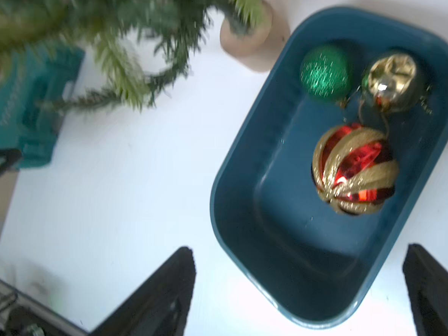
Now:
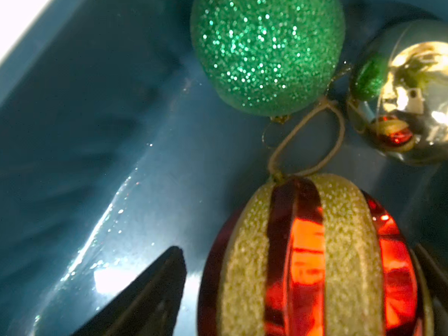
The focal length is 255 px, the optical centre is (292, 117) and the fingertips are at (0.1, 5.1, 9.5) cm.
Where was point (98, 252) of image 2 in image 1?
[278, 161]
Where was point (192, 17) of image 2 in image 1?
[299, 73]
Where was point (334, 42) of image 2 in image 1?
[344, 69]
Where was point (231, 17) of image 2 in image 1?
[309, 69]
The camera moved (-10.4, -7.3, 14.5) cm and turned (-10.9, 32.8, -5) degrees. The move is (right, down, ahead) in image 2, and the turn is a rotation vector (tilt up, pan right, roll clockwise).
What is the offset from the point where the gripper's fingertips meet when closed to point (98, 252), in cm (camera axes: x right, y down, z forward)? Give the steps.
In image 1: (278, 161)
Lens distortion: small
Without the rotation = (278, 161) rotated by (10.9, -32.8, 5) degrees = (106, 106)
Parallax in y = 106 - 252 = -146 px
Pixels from centre = 106 - 117 = -11 px
Depth = (focal length × move down - pixels from centre × move ahead) / parallax = (255 × (-7.3) - (-11) × 14.5) / (-146) = (-1861.5 - (-159.5)) / (-146) = -1702 / (-146) = 11.7 cm
Right of the camera ≈ -9.0 cm
Down from the camera ≈ 5.7 cm
Offset = (right, down, depth) - fingertips = (-9.0, 5.7, 11.7) - (0.1, 5.1, 9.5) = (-9.1, 0.6, 2.2) cm
Is that point where the fingertips would close? no
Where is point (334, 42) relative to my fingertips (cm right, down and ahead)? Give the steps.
In image 1: (344, 69)
Lens distortion: small
Without the rotation = (344, 69) rotated by (10.9, -32.8, 5) degrees = (198, 10)
Parallax in x = 198 - 334 = -136 px
Pixels from centre = 198 - 292 = -94 px
Depth = (focal length × move right - pixels from centre × move ahead) / parallax = (255 × (-10.4) - (-94) × 14.5) / (-136) = (-2652 - (-1363)) / (-136) = -1289 / (-136) = 9.5 cm
Right of the camera ≈ 1.6 cm
Down from the camera ≈ -2.6 cm
Offset = (right, down, depth) - fingertips = (1.6, -2.6, 9.5) - (0.1, 5.1, 9.5) = (1.5, -7.7, 0.0) cm
Is that point where the fingertips would close? no
